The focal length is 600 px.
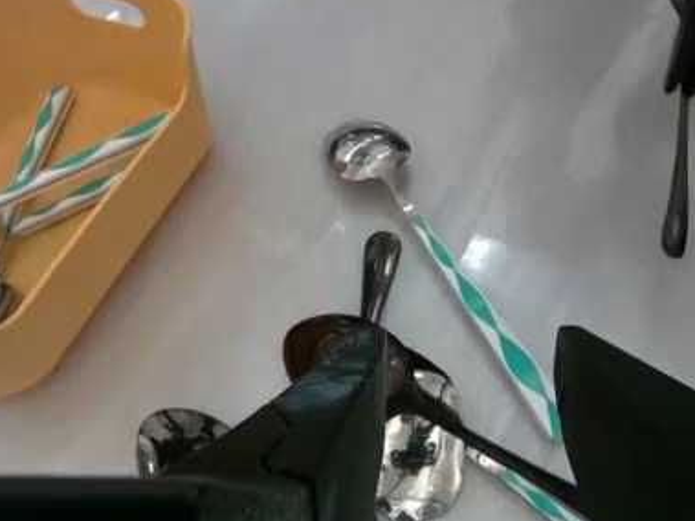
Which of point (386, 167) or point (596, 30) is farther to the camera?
point (596, 30)

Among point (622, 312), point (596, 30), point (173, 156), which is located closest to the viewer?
point (622, 312)

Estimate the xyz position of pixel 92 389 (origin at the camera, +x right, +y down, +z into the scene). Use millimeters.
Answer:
(-119, 61, 291)

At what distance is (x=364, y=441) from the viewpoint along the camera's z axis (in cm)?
8.4

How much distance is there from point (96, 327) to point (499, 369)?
198mm

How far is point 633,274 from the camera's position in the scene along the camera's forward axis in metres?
0.281

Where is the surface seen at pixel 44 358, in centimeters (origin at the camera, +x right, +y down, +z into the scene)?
(-13.0, 4.2, 27.0)

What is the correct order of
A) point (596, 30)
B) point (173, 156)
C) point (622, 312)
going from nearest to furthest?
point (622, 312)
point (173, 156)
point (596, 30)

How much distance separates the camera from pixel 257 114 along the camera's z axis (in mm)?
364

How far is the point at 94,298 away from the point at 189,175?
8.0cm

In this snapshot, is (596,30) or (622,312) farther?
(596,30)

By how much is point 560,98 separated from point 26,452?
33.0 centimetres

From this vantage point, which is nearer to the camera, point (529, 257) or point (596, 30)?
point (529, 257)

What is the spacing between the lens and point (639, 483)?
0.230 feet

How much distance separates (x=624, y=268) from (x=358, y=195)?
0.472 ft

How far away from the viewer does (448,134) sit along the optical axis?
33.9 centimetres

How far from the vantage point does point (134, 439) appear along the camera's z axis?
0.897ft

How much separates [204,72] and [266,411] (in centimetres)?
35.2

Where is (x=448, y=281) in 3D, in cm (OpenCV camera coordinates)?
(5.1, 1.1, 29.4)

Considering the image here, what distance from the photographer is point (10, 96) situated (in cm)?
35.9

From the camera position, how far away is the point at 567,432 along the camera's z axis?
9.5cm

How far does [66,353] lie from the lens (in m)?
0.302

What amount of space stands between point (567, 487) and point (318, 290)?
146mm
